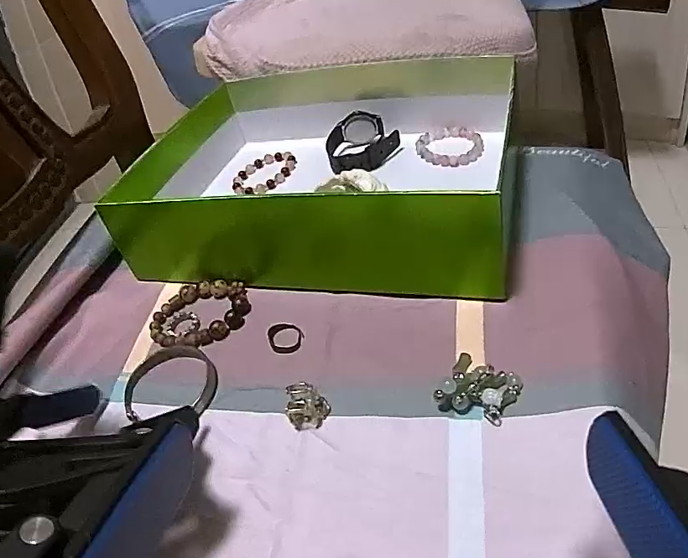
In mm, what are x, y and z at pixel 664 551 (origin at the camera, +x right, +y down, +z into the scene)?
(53, 47, 66)

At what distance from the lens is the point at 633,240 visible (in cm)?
30.4

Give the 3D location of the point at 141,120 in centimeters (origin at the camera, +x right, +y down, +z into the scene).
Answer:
(-19.5, -15.0, 45.1)

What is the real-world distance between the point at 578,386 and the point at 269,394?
0.157 m

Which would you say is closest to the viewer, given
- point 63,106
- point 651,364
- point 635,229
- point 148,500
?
point 148,500

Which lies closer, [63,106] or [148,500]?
[148,500]

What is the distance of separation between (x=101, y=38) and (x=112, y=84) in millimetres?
46

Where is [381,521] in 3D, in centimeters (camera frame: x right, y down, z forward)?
(1.4, 10.4, 20.3)

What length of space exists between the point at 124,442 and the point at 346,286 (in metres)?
0.163

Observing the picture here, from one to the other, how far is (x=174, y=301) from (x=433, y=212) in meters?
0.188

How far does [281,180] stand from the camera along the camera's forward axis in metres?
0.427

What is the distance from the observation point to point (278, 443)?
0.803ft

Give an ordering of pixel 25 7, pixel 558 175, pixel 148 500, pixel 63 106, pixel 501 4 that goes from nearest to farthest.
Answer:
1. pixel 148 500
2. pixel 558 175
3. pixel 501 4
4. pixel 25 7
5. pixel 63 106

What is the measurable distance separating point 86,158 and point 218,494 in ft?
1.000

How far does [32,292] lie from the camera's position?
1.172 feet

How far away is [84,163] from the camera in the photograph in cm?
39.0

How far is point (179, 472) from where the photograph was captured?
10.6 centimetres

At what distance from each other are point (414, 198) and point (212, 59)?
0.404m

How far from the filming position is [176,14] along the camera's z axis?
0.922m

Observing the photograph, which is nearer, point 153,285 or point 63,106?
point 153,285

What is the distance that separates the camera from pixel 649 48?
0.939m

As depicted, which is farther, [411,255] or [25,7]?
[25,7]

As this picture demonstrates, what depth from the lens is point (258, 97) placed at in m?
0.460
